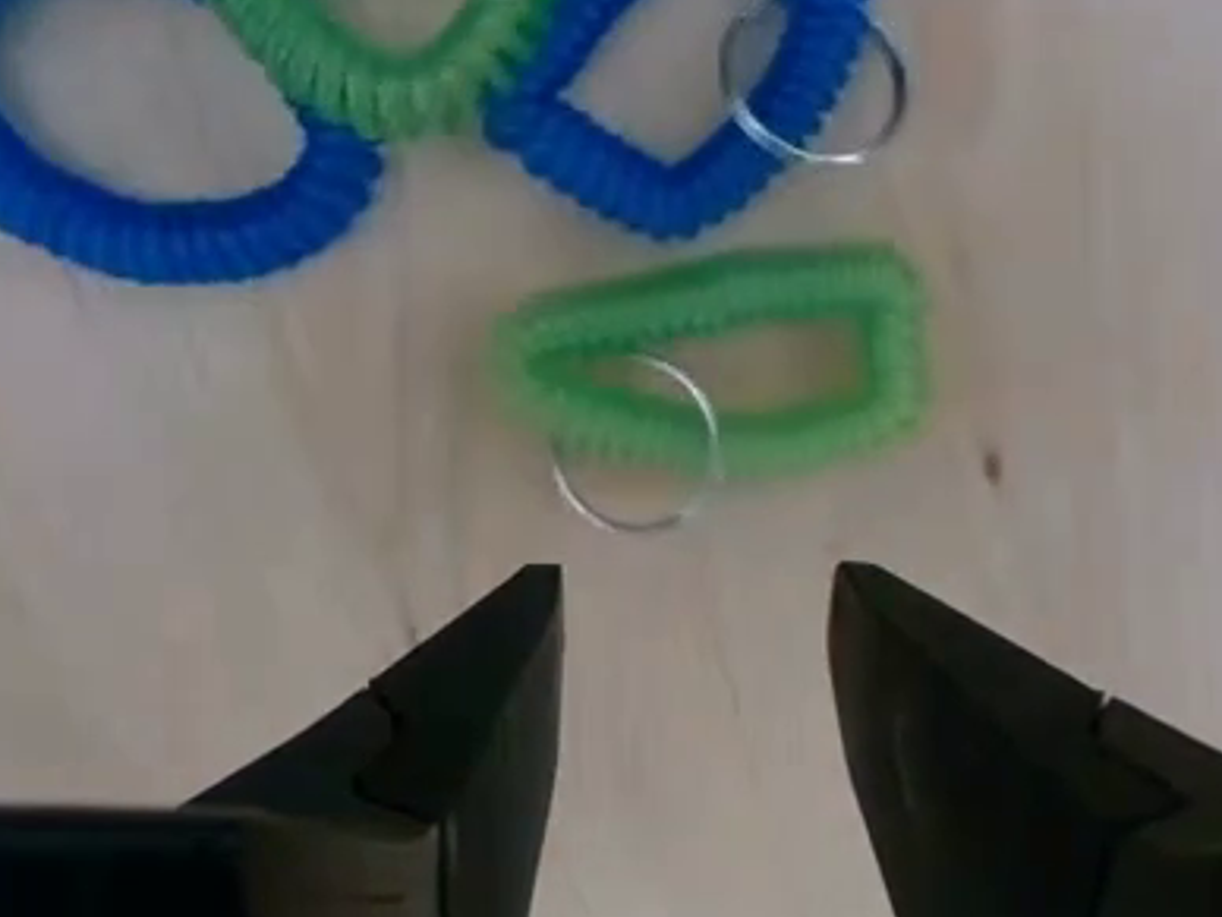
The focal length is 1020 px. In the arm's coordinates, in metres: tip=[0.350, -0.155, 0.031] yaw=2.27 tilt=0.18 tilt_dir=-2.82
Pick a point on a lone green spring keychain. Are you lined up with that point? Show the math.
Lone green spring keychain: pixel (722, 373)
Going straight down, the gripper lands at: (634, 529)
Gap right in the image ≈ 0.012 m
Gap up in the image ≈ 0.022 m
Image right, in the arm's axes = (cos(yaw), sin(yaw)) = (cos(2.27), sin(2.27)) = (-0.644, 0.765)
Image up, in the arm's axes = (-sin(yaw), cos(yaw)) = (-0.765, -0.644)
Move = gap right × image right + gap up × image up = 0.012 × (-0.644, 0.765) + 0.022 × (-0.765, -0.644) = (-0.025, -0.005) m
Target = tip + move = (0.350, -0.155) + (-0.025, -0.005) = (0.325, -0.160) m
Distance to move = √((-0.025)² + (-0.005)²) = 0.025 m
Lined up (within 0.02 m)? 0.025 ≥ 0.02, so no
